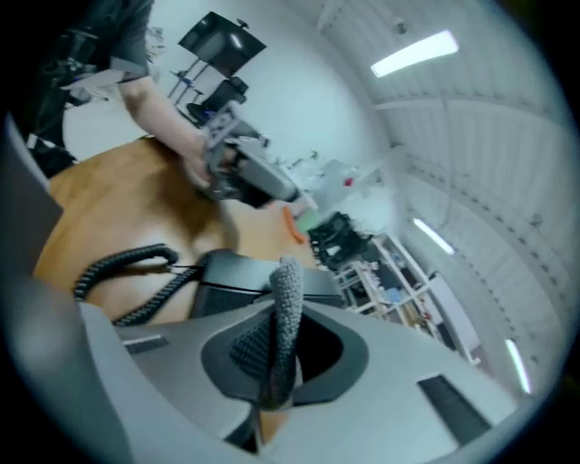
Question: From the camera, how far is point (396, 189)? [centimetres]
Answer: Maybe 272.8 centimetres.

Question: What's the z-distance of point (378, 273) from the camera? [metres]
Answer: 2.715 metres.

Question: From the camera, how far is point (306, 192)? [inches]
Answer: 58.5 inches.

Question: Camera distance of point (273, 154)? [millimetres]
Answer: Estimated at 2133 millimetres.

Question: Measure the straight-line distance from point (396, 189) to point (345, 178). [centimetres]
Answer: Roughly 179.6 centimetres.

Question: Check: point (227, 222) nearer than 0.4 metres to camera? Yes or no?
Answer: yes

